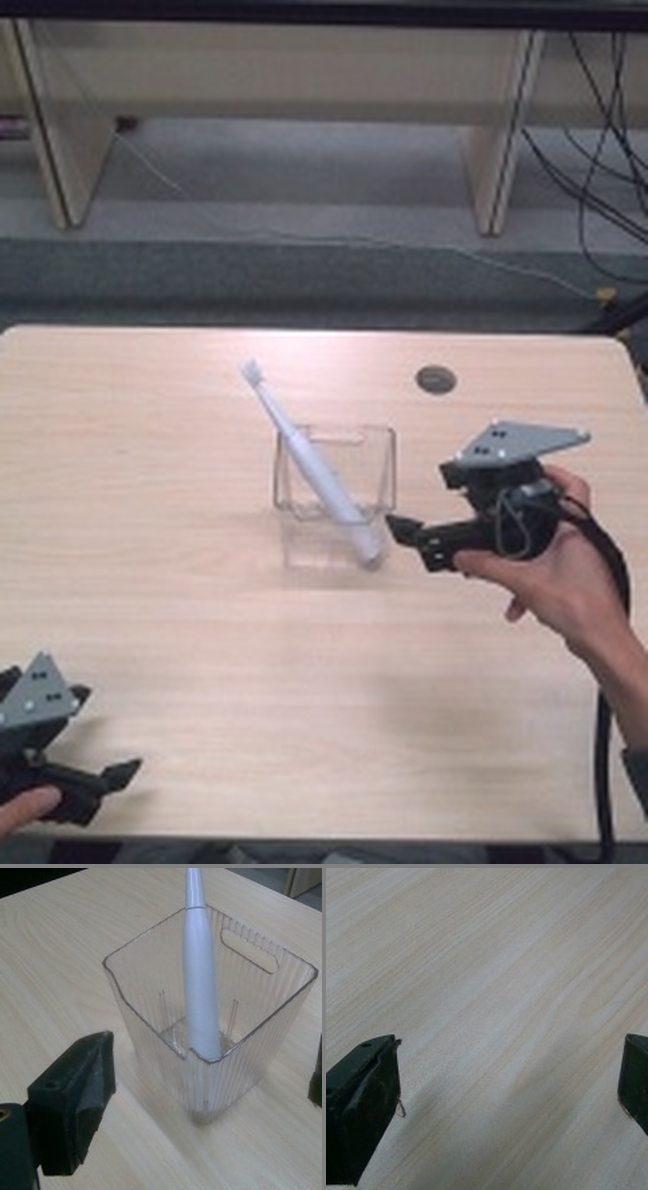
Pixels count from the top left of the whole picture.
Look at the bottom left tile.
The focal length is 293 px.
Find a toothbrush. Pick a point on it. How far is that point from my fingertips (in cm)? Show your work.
Where the fingertips would meet: at (210, 1045), depth ≈ 11.2 cm
Toothbrush: at (200, 994), depth ≈ 20.8 cm
Ahead = object depth - fingertip depth = 20.8 - 11.2 = 9.6 cm
Right of the fingertips ≈ 0.1 cm
Down from the fingertips ≈ -3.1 cm
Straight-line distance = √(ahead² + right² + down²) = √(9.6² + 0.1² + (-3.1)²) = 10.1 cm
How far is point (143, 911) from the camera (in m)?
0.430
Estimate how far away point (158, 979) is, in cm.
24.3
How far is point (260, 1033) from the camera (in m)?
0.163
